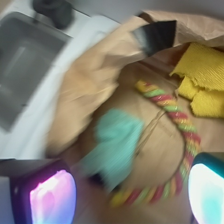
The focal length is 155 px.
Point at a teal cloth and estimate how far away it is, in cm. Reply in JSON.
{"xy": [114, 145], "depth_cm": 16.9}
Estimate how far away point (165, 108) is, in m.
0.20
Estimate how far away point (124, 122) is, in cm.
18.0
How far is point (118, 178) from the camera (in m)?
0.16
